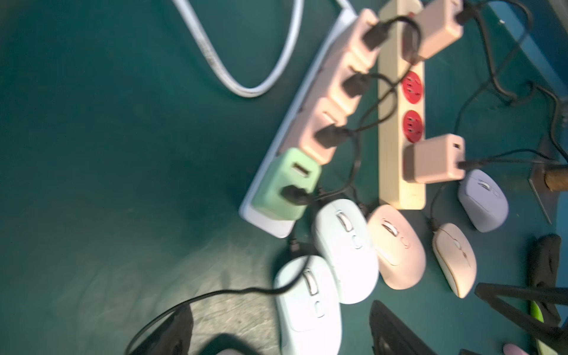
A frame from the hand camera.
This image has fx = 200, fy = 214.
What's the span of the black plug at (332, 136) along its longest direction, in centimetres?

roughly 1.8 centimetres

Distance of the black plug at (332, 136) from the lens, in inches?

roughly 4.7 inches

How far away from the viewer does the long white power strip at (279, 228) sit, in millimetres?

roughly 165 millimetres

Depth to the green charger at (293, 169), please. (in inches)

roughly 4.9 inches

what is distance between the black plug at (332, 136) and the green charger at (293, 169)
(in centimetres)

roughly 3.0 centimetres

